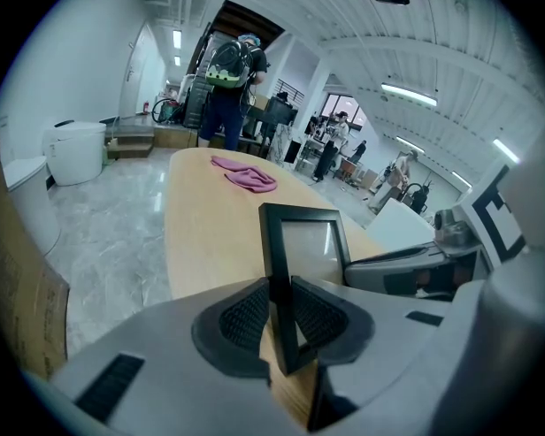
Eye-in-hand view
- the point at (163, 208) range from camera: 29.1in.
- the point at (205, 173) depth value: 12.6in.
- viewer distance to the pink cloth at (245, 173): 14.0in.
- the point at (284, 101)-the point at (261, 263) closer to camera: The point at (261, 263).
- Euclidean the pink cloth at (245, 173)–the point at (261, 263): 10.6in.
